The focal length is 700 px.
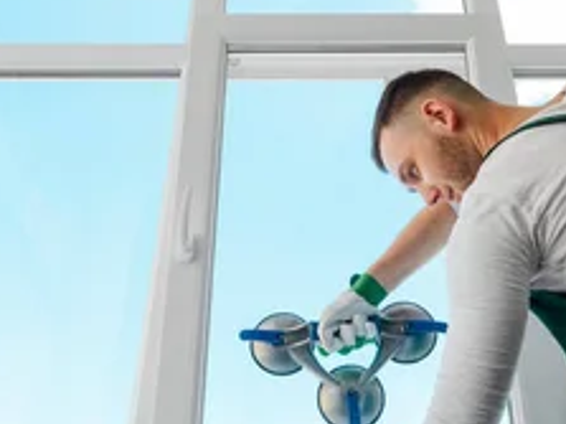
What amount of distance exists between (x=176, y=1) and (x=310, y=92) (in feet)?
1.69

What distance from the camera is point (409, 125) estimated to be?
1.22m

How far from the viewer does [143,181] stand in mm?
1667

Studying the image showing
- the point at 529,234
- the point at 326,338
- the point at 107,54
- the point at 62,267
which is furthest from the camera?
the point at 107,54

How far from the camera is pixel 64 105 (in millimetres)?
1825

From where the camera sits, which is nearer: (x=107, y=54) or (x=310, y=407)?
(x=310, y=407)

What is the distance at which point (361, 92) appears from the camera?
1.83 meters

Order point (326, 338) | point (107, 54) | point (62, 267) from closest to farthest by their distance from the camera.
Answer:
point (326, 338) < point (62, 267) < point (107, 54)

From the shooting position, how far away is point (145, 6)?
2015 millimetres

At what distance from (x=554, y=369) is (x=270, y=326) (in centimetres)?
56

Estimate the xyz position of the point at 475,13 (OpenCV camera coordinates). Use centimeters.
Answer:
(52, -53, 187)

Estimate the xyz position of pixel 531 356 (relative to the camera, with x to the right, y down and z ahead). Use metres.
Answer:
(0.48, 0.28, 1.35)

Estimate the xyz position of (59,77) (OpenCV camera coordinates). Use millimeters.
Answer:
(-583, -352, 1870)

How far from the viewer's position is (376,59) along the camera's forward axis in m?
1.86

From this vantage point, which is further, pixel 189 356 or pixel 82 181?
pixel 82 181

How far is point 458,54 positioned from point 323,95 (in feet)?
1.21

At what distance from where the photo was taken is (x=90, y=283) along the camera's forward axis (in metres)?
1.54

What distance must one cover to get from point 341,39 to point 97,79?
0.64 m

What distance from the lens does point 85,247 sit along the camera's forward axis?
5.21 feet

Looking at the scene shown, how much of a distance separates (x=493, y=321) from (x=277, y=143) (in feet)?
3.12

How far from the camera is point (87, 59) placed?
184 cm

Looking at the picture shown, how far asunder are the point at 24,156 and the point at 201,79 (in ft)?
1.55

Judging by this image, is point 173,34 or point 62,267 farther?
point 173,34
